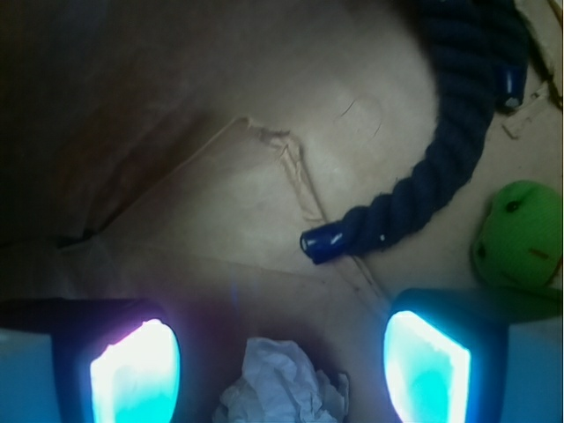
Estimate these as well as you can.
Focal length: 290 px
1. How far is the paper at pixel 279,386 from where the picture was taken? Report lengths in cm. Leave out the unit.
9.2
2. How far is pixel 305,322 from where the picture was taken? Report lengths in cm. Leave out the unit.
11.9
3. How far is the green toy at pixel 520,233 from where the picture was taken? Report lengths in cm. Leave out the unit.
8.4
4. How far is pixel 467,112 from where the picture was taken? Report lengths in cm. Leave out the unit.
9.8
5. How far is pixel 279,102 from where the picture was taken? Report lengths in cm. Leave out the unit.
12.4
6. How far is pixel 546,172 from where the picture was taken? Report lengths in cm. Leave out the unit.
9.8
